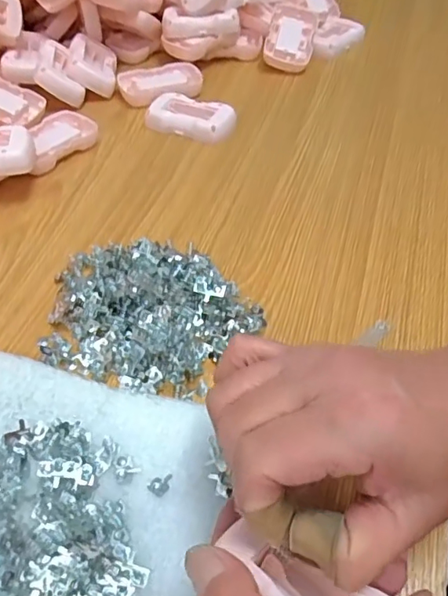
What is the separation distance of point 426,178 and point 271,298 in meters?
0.21

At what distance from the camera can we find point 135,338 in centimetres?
33.8

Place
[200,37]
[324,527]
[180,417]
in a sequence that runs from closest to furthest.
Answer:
[324,527] < [180,417] < [200,37]

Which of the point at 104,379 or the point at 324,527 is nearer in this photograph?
the point at 324,527

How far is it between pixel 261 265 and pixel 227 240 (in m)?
0.04

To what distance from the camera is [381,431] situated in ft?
0.61

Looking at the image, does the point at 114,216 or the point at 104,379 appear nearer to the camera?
the point at 104,379

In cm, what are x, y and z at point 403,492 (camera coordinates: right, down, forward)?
(6.7, 7.3, 19.6)

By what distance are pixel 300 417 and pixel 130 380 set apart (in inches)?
6.04

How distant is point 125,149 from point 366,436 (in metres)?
0.42

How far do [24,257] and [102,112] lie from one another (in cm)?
23.1

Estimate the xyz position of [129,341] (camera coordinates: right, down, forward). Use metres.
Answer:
(-0.061, 0.029, 0.338)

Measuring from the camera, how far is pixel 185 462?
11.26 inches

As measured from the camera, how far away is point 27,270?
0.40 m

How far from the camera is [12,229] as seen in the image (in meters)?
0.44

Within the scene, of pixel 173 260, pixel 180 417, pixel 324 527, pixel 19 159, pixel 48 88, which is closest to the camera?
pixel 324 527

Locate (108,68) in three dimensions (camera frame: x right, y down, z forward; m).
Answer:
(-0.130, -0.256, 0.608)

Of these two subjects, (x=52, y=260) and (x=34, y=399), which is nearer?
(x=34, y=399)

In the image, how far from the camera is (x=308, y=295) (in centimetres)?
39.0

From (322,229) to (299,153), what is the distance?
0.376ft

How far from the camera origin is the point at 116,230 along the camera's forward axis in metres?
0.45

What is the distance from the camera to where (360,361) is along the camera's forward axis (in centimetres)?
20.9

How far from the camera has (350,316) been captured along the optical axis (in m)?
0.38
